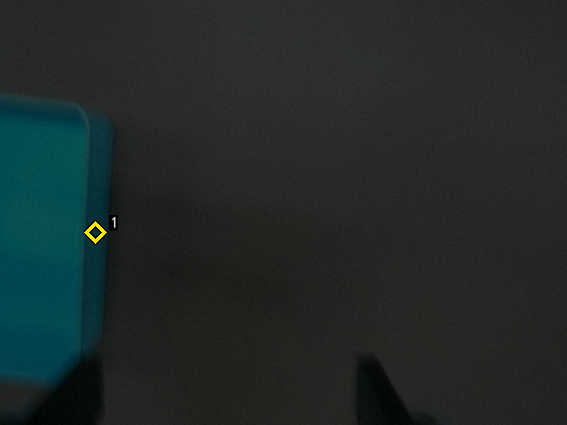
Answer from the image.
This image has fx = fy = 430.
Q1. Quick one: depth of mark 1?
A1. Roughly 523 mm.

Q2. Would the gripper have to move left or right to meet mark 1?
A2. My answer: left.

